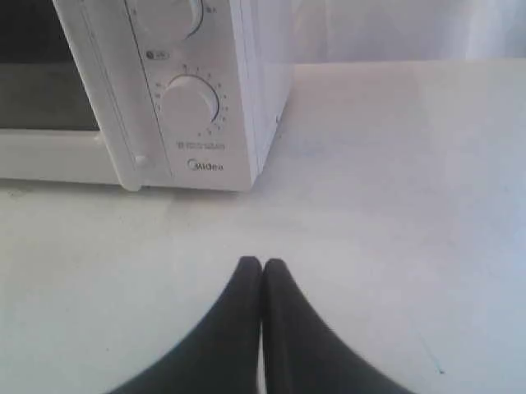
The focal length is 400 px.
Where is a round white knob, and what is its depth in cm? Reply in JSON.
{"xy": [170, 20], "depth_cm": 28.8}
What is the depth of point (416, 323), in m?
0.27
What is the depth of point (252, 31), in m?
0.35
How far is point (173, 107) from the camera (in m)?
0.33
